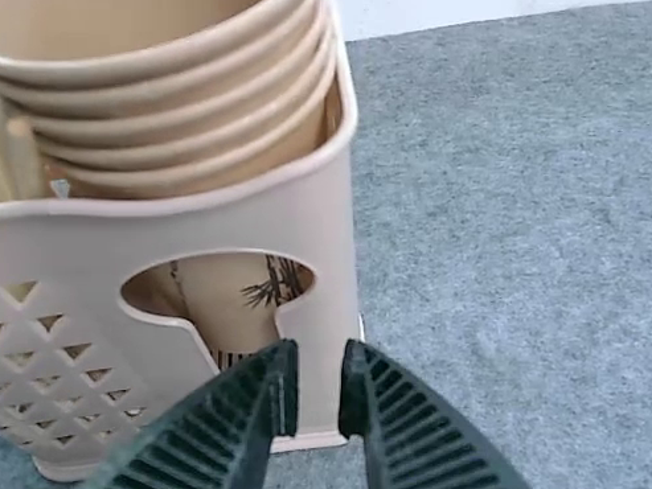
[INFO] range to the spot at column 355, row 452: 24.3 cm
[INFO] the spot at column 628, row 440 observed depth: 23.4 cm
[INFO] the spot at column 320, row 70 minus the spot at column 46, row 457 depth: -10.8 cm
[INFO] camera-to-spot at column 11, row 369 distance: 17.7 cm
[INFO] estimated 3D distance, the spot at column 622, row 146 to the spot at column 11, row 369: 33.9 cm
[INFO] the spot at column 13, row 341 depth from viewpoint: 16.5 cm
